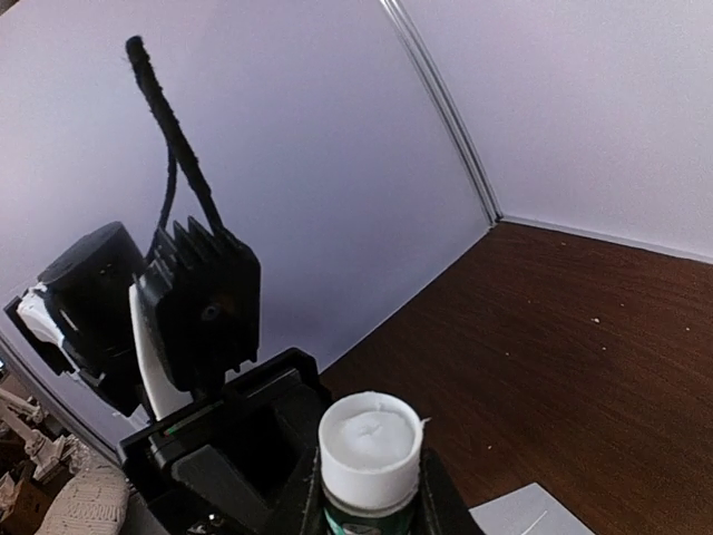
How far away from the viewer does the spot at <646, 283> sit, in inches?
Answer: The spot at <646, 283> is at a depth of 17.9 in.
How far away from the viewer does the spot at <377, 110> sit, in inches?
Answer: The spot at <377, 110> is at a depth of 28.0 in.
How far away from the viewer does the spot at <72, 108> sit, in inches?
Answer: The spot at <72, 108> is at a depth of 18.2 in.
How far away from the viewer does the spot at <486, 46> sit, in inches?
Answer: The spot at <486, 46> is at a depth of 22.7 in.
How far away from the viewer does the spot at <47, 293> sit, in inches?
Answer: The spot at <47, 293> is at a depth of 5.9 in.
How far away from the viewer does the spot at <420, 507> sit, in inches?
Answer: The spot at <420, 507> is at a depth of 2.7 in.
